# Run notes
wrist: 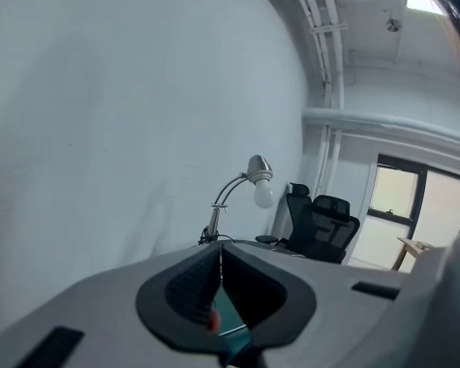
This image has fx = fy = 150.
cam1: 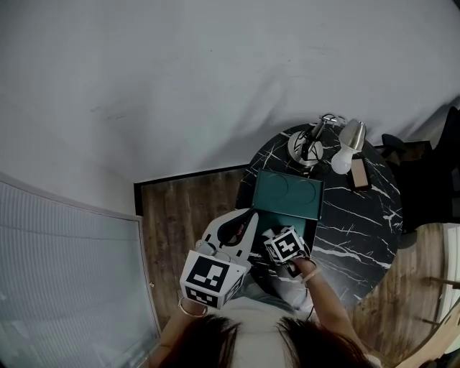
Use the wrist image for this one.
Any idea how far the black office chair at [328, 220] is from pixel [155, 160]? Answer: About 141.4 cm
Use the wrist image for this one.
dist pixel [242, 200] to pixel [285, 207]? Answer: About 138.3 cm
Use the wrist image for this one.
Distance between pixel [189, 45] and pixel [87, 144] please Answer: About 55.5 cm
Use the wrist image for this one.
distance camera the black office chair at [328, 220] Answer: About 117.8 cm
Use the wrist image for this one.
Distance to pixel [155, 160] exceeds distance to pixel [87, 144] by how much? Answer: About 19.3 cm
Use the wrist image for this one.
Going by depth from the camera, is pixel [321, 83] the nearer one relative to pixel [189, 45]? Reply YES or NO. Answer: NO
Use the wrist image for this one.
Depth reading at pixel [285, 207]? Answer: About 221.3 cm
